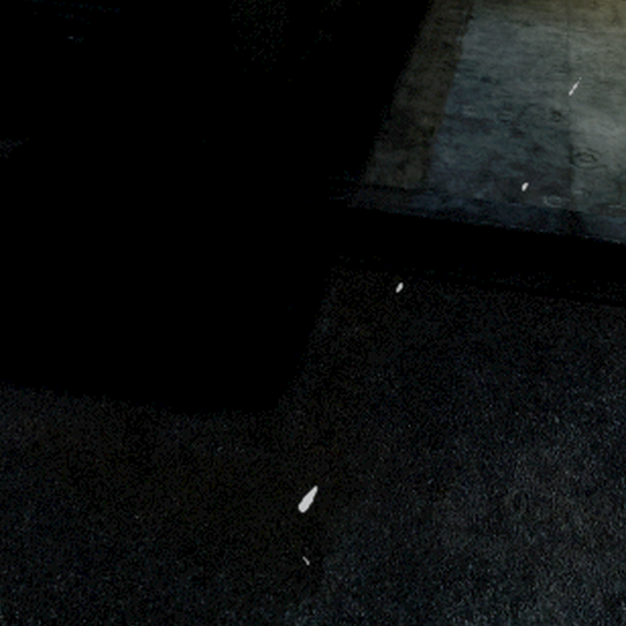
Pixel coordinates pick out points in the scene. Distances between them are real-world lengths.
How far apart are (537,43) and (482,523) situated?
5.78m

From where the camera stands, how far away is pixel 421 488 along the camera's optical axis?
3.71 m

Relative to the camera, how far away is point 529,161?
212 inches

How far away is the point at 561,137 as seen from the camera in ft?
18.5

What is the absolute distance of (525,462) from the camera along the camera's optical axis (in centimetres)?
375

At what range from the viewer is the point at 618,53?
6.79 metres

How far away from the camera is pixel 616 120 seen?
580 centimetres

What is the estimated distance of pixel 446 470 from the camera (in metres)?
3.77

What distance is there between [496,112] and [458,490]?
12.7ft

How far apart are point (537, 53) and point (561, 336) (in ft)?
13.3

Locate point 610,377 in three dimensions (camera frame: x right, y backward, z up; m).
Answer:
(1.99, -4.10, -0.43)

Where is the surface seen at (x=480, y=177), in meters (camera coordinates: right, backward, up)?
(1.43, -5.26, 1.15)

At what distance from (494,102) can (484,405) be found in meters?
3.47

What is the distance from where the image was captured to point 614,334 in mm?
4335

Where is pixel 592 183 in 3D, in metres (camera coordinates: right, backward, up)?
(2.38, -5.12, 1.10)

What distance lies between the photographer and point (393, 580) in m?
3.39
